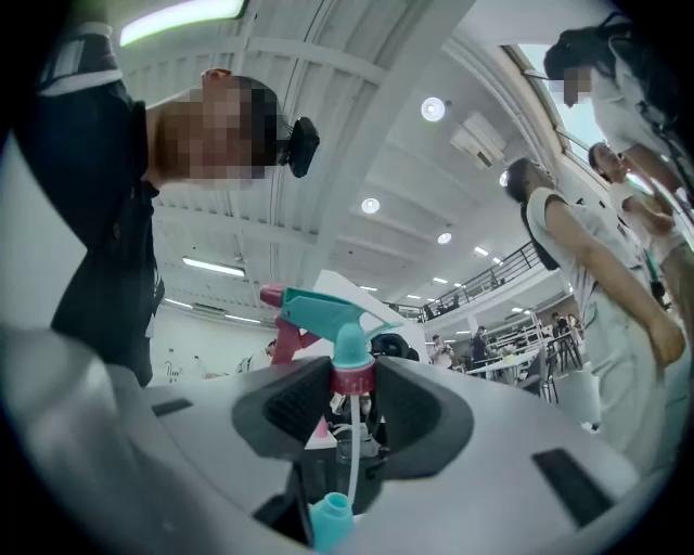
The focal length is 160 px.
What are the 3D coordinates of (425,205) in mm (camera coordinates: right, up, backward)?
(2393, 2367, -4934)

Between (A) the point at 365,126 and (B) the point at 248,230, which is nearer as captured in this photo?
(A) the point at 365,126

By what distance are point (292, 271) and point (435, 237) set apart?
5566 millimetres

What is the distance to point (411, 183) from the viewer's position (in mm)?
4295

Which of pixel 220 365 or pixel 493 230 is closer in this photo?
pixel 220 365

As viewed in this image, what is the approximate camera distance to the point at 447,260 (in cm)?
663.5

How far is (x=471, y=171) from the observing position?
147.35 inches

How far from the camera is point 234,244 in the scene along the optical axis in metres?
2.285

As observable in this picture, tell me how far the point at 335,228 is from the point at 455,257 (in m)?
6.594

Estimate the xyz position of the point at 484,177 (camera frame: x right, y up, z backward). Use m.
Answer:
(4.029, 3.072, -3.788)

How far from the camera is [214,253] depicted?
2.412 m

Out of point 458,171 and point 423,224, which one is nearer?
point 458,171

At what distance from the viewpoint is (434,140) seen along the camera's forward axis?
2991mm

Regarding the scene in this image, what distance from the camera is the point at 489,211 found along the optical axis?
4679mm

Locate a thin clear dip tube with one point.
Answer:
(355, 446)

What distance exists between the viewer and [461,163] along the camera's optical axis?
357.2 centimetres

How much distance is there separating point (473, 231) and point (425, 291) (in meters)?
3.223

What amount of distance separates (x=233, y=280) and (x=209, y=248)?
1111 mm
